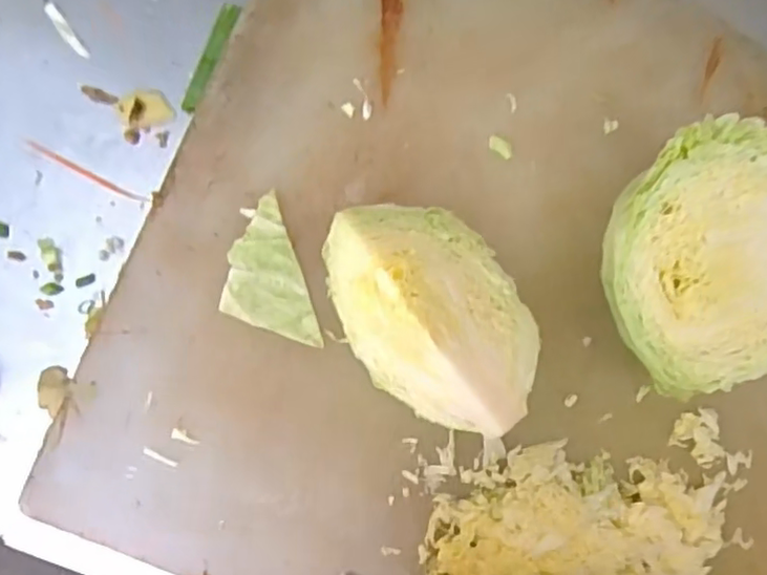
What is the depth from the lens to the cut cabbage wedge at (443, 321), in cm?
30.6
